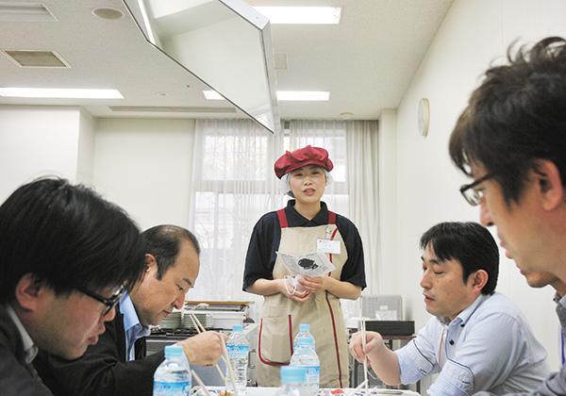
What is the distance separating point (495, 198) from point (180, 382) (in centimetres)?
84

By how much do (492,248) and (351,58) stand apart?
302 centimetres

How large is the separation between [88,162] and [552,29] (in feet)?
16.7

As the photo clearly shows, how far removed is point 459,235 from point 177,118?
4.93 m

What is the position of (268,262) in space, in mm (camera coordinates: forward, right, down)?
(2441, -70, 310)

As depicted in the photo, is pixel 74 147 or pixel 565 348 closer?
pixel 565 348

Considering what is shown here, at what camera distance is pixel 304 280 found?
222 cm

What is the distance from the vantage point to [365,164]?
5.83 m

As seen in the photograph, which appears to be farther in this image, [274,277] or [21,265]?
[274,277]

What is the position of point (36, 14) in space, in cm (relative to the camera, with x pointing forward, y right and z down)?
(352, -171, -127)

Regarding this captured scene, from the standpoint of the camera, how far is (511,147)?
27.0 inches

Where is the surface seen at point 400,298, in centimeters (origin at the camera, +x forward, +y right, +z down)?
(474, 110, 94)

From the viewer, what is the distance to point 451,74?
3.36 metres

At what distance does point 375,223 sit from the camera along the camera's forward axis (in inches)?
223

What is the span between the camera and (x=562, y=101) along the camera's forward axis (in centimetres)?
67

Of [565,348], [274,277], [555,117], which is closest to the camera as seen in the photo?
[555,117]

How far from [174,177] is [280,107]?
1522 millimetres

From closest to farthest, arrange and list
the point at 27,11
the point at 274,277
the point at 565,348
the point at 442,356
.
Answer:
1. the point at 565,348
2. the point at 442,356
3. the point at 274,277
4. the point at 27,11

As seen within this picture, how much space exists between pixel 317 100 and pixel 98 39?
7.41 feet

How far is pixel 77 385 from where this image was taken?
116 cm

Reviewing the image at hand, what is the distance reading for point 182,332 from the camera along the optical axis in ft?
11.0

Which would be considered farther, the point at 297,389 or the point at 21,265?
the point at 297,389

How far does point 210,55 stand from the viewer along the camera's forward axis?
6.06 ft
